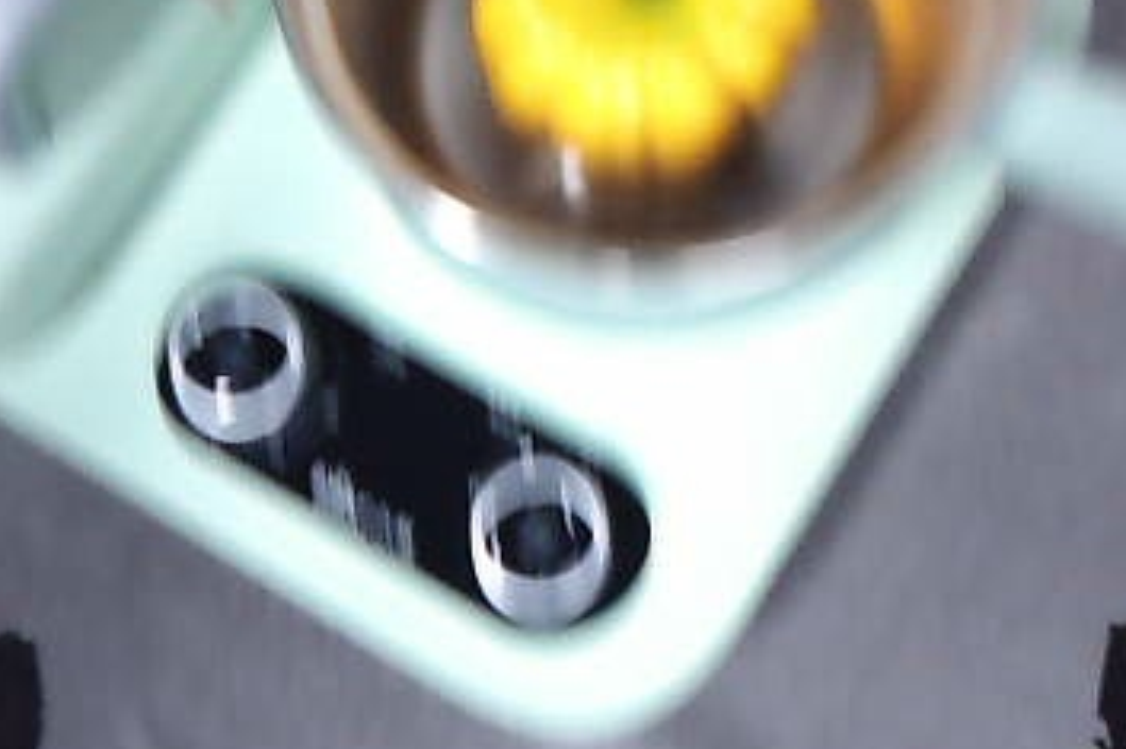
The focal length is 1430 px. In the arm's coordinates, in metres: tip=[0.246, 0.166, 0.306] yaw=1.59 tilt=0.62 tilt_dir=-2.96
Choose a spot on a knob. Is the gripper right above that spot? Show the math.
Knob: at (537, 511)
Spot straight below the gripper: (667, 679)
Gap right in the picture ≈ -0.029 m
Gap up in the picture ≈ 0.038 m
Picture right, in the arm's axes = (cos(yaw), sin(yaw)) = (cos(1.59), sin(1.59)) = (-0.019, 1.000)
Picture up, in the arm's axes = (-sin(yaw), cos(yaw)) = (-1.000, -0.019)
Move = gap right · picture right + gap up · picture up = -0.029 · (-0.019, 1.000) + 0.038 · (-1.000, -0.019) = (-0.037, -0.030) m
Target = tip + move = (0.246, 0.166) + (-0.037, -0.030) = (0.209, 0.136) m
Length of the move = √((-0.037)² + (-0.030)²) = 0.048 m
Lined up (within 0.02 m)? 0.048 ≥ 0.02, so no
